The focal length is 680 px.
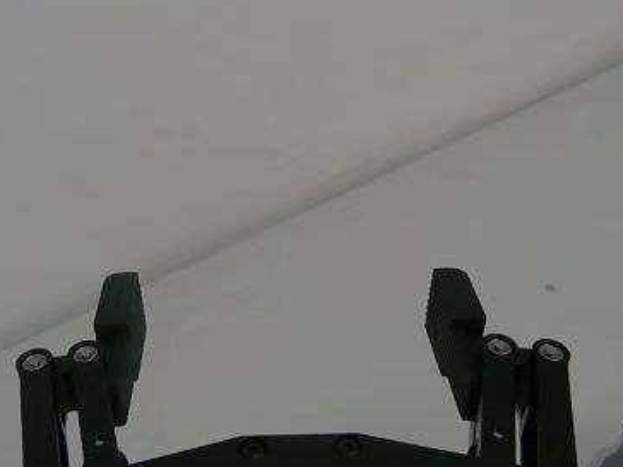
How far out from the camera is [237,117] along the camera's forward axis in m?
0.37

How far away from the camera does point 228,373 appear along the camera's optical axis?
0.30m

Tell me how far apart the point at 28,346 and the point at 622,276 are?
0.30 meters

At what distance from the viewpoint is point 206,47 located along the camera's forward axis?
341 mm

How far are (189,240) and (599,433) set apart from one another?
0.741 ft

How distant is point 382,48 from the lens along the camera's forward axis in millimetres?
411

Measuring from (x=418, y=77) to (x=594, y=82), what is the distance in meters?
0.19

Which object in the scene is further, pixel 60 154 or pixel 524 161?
pixel 524 161

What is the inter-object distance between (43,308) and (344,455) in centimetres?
27.8

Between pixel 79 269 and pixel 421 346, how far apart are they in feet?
0.59

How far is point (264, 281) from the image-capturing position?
35.7 centimetres

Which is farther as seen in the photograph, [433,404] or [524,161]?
[524,161]

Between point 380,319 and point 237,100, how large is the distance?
0.14 meters

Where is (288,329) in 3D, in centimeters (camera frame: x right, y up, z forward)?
(-1.2, -4.6, 32.5)

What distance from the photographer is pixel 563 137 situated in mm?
474

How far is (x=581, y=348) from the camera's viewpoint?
30.6cm

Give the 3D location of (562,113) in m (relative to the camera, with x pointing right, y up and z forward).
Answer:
(0.183, 0.088, 0.505)

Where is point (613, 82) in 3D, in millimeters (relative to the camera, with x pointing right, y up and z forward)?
(238, 119, 545)

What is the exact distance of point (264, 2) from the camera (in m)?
0.35

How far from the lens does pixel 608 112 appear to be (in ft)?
1.65

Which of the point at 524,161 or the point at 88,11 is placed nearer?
the point at 88,11
